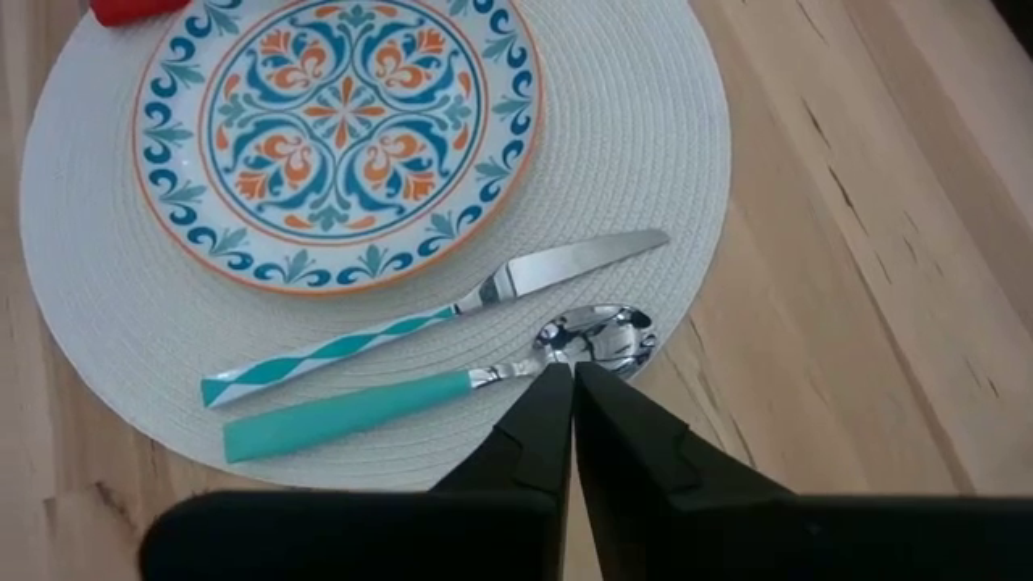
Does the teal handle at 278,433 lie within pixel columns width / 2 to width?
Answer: no
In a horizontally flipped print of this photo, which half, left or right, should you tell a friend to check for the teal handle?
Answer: right
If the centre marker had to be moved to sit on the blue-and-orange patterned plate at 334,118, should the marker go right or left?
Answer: left
